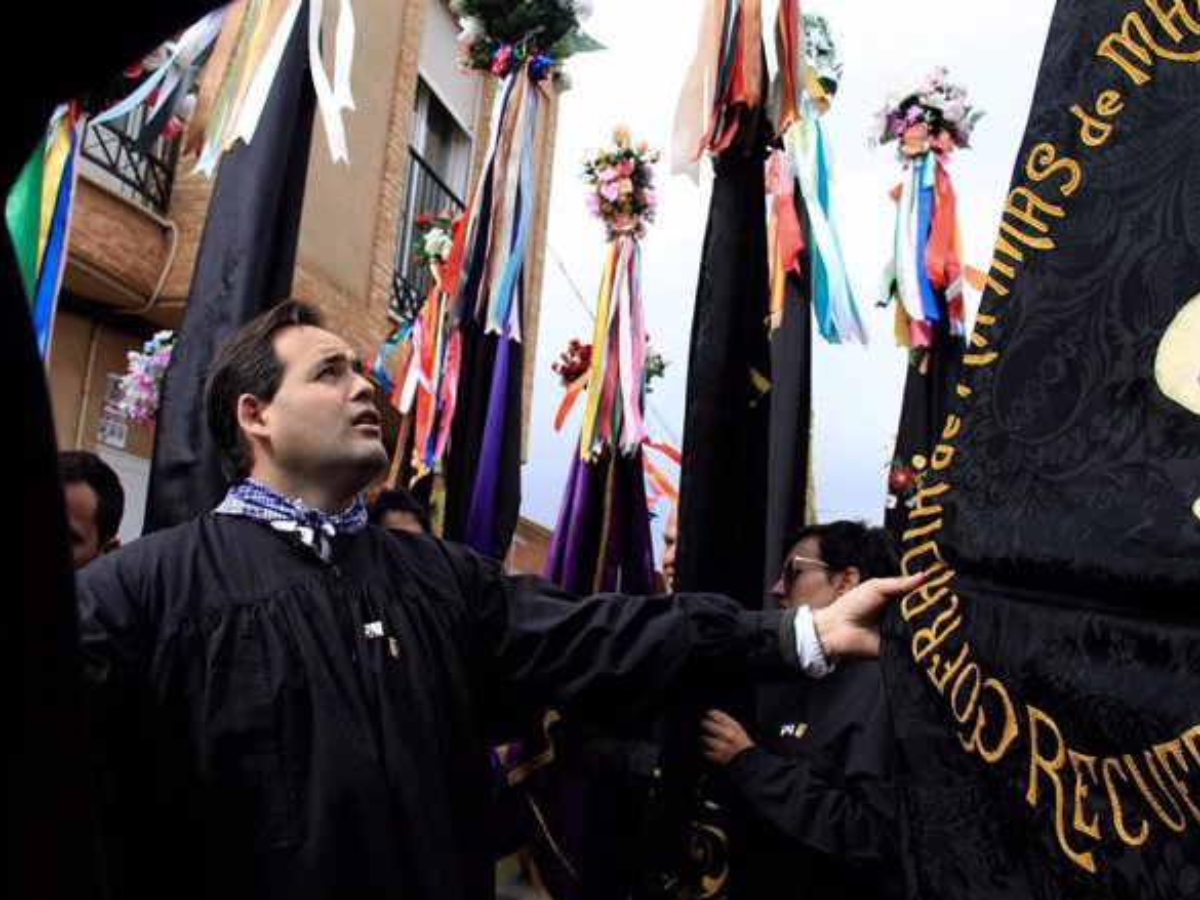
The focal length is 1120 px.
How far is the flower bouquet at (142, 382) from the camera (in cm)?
435.9
